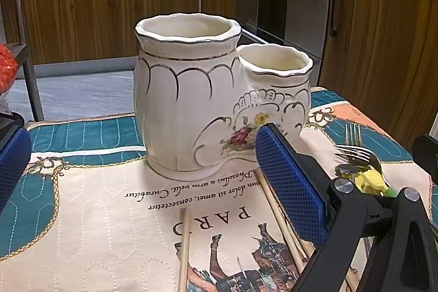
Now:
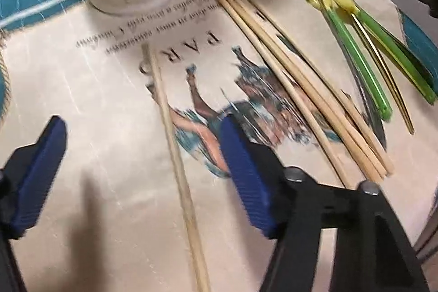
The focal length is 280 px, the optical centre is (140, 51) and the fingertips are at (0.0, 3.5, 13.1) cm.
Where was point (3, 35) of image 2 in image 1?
[63, 165]
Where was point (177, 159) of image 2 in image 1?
out of view
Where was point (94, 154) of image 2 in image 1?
[113, 285]
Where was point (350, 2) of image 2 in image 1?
[380, 181]
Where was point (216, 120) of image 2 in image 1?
[225, 283]
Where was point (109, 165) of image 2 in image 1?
out of view
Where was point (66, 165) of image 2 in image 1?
[87, 287]
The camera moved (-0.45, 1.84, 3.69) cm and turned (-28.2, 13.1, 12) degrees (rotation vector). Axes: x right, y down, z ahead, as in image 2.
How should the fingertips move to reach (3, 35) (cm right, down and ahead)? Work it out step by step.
Match in image 1: (63, 165)
Lens distortion: too large to triangulate
Depth by eye ~ 21.8 cm
Right of the camera ~ -11.7 cm
Down from the camera ~ -1.4 cm
Offset = (right, down, depth) - fingertips = (-11.7, -1.4, 21.8) - (0.0, 3.5, 13.1) = (-11.7, -4.9, 8.7) cm
Between the fingers? no
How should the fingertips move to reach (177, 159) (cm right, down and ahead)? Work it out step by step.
Match in image 1: out of view, so can't triangulate
Depth by eye ~ 14.2 cm
Right of the camera ~ 2.0 cm
Down from the camera ~ 5.8 cm
Offset = (right, down, depth) - fingertips = (2.0, 5.8, 14.2) - (0.0, 3.5, 13.1) = (2.0, 2.3, 1.1) cm
Between the fingers? no
